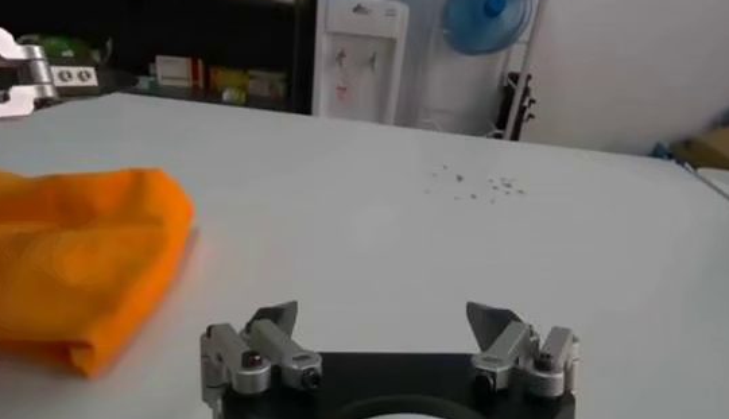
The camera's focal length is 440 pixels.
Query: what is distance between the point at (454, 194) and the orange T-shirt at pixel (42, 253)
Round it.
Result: 36 centimetres
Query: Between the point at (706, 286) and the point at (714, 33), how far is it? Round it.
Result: 192 centimetres
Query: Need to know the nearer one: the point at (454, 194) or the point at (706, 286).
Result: the point at (706, 286)
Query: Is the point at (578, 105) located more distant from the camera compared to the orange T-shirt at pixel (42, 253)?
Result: yep
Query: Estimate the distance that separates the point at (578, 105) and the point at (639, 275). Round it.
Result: 176 centimetres
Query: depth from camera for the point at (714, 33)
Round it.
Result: 174 centimetres
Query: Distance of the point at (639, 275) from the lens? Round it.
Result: 38 centimetres
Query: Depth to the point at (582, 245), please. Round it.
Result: 41 centimetres
